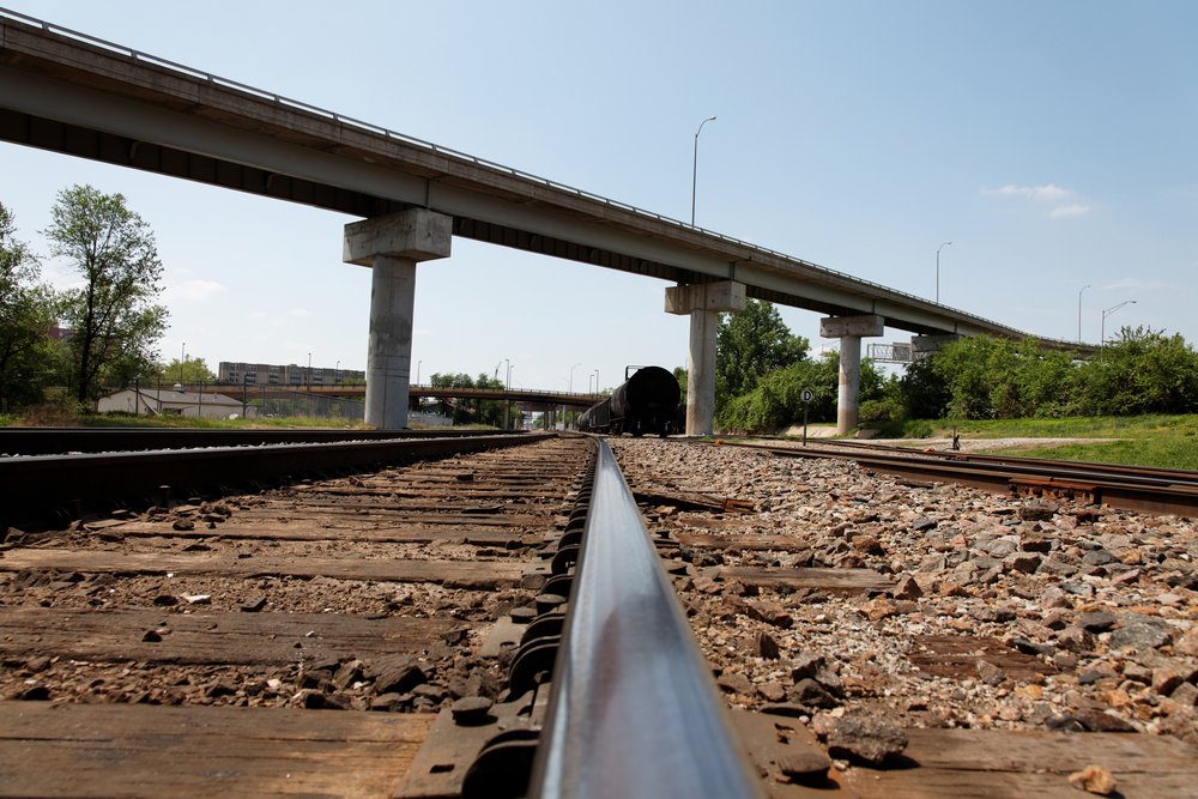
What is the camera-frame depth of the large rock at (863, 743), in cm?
135.2
